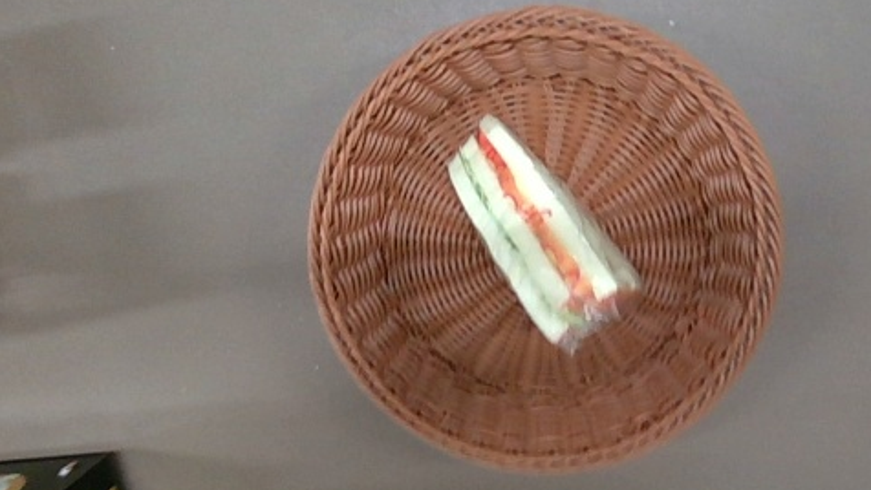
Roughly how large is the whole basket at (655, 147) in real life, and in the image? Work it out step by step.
Actual span ≈ 28.9 cm
Opposite edges: (310, 239), (780, 239)
Apparent span = 780 - 310 = 470 px
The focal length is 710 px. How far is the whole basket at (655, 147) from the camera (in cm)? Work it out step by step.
Distance = focal length · actual span / apparent span = 710 · 28.9 / 470 = 43.7 cm
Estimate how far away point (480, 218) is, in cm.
42.1
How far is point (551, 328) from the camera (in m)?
0.37
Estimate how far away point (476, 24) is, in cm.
40.3
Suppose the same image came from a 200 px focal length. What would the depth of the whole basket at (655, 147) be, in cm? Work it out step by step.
Distance = focal length · actual span / apparent span = 200 · 28.9 / 470 = 12.3 cm
